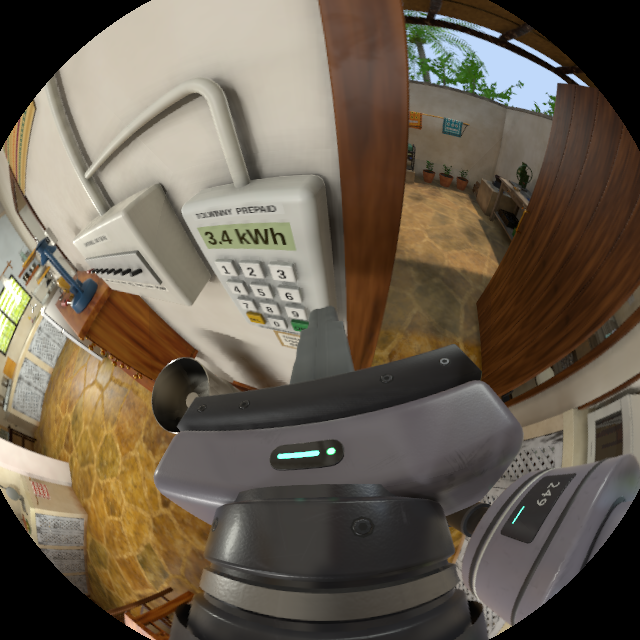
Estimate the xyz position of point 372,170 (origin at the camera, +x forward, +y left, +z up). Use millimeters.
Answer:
(143, -42, 120)

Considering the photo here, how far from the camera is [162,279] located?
27.0 centimetres

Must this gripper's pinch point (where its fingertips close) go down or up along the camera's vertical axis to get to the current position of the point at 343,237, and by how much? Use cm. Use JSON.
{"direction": "up", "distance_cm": 9.2}

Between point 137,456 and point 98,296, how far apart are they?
1.903 m

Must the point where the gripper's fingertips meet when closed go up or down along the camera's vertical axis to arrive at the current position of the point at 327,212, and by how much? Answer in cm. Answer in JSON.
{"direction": "up", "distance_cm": 10.4}

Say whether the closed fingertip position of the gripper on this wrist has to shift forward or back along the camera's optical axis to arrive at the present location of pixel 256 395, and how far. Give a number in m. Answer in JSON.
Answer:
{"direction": "back", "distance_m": 0.110}

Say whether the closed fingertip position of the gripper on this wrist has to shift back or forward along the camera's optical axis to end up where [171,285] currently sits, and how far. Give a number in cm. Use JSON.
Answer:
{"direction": "forward", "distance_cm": 9.2}

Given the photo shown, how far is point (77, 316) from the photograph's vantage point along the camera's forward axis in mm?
401

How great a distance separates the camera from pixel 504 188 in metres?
1.988

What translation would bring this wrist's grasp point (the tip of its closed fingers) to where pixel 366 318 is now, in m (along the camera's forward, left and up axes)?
(0.132, -0.064, 0.003)

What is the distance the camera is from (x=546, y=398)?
0.643 m

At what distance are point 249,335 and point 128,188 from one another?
44.6 cm

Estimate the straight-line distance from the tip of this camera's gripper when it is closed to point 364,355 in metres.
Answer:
0.262

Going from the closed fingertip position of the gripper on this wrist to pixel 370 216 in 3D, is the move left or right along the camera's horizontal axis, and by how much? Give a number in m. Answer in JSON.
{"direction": "right", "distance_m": 0.042}

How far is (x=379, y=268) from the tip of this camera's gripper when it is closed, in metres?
0.096

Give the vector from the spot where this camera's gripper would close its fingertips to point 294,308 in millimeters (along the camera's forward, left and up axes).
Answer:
(85, 36, 15)

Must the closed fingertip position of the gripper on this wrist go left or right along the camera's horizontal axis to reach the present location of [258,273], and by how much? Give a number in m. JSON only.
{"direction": "left", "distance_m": 0.072}

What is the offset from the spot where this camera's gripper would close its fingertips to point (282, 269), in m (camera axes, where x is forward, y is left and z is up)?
(0.028, 0.042, 0.051)

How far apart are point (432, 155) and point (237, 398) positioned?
5.112 meters

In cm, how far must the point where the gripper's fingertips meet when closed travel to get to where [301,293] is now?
7.4
